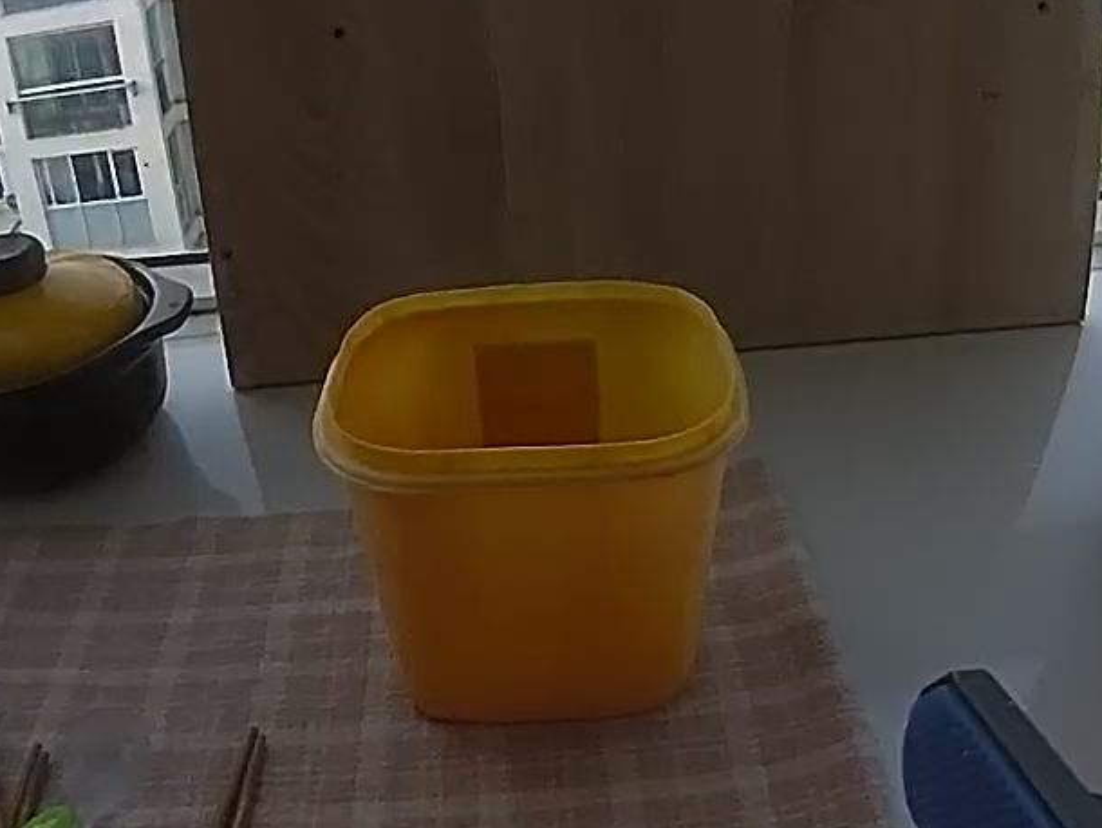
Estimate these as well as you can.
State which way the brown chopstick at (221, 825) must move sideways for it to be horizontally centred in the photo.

Right

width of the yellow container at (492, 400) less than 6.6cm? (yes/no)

No

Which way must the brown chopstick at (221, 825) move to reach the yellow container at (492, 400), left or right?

Right

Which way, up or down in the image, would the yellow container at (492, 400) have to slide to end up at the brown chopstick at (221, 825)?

Down

